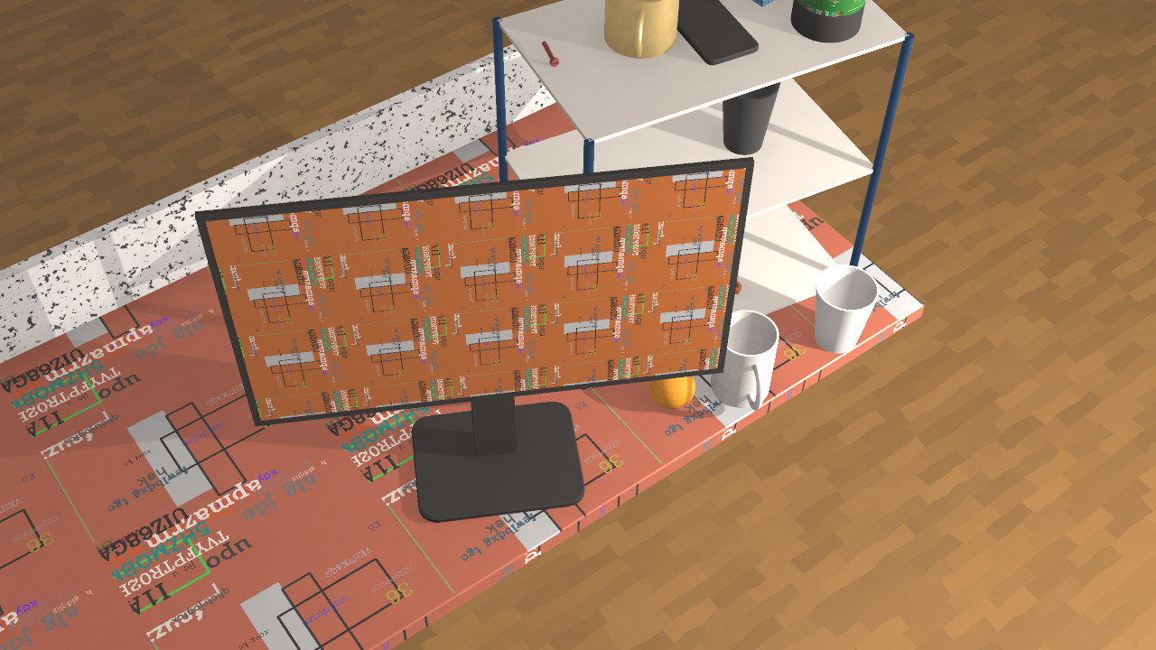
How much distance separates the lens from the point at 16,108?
364.5 centimetres

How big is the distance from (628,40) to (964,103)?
2295 millimetres

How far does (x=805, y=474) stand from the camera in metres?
2.907

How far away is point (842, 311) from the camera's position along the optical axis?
6.145ft

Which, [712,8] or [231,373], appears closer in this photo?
[712,8]

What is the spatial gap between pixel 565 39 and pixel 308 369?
0.515 meters

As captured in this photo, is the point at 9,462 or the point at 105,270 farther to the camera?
the point at 105,270

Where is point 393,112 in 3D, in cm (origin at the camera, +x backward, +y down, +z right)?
(-209.2, -32.7, -28.4)

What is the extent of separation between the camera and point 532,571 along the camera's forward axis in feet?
9.013

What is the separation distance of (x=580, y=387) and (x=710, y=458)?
1.254 meters

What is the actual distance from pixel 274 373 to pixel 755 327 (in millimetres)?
664

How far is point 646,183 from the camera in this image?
147.0cm

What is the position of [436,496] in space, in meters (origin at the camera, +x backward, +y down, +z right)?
(-1.783, 0.224, -0.185)

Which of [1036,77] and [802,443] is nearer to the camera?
[802,443]

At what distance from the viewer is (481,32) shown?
3.882 meters

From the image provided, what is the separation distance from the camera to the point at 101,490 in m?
1.794

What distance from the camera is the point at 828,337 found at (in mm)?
1935
